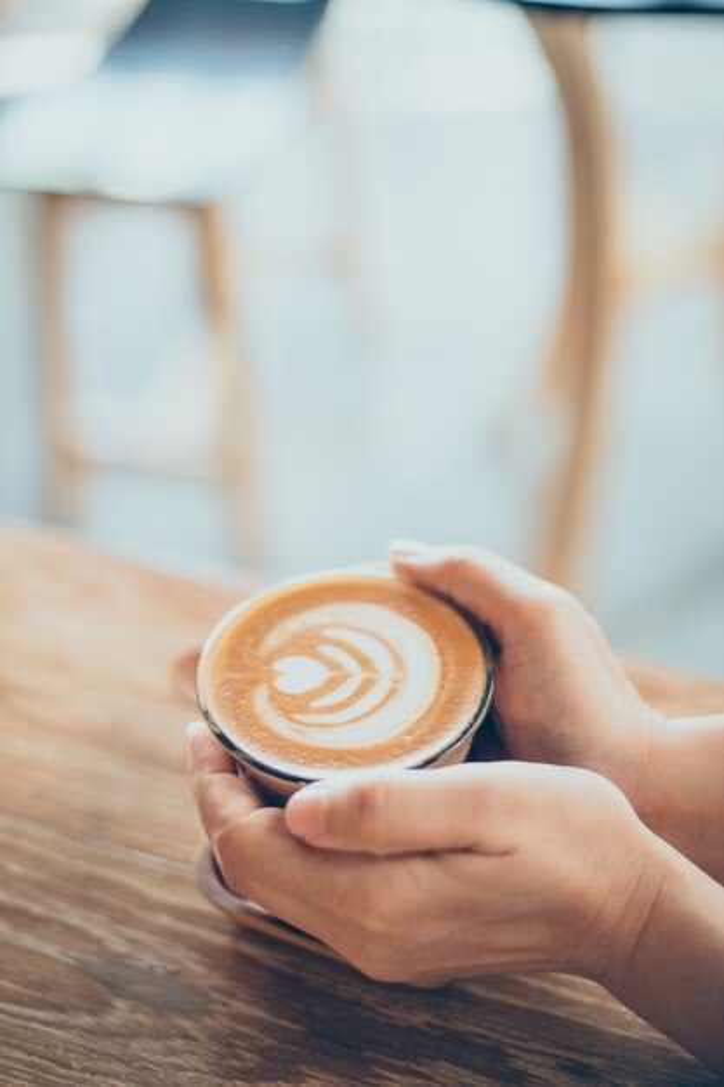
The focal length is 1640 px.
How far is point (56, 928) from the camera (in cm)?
54.9
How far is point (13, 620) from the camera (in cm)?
67.5
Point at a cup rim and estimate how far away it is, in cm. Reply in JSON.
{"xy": [315, 577], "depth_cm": 58.2}
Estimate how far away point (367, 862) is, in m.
0.488
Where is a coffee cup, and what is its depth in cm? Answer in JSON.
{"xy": [342, 679], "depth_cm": 54.4}
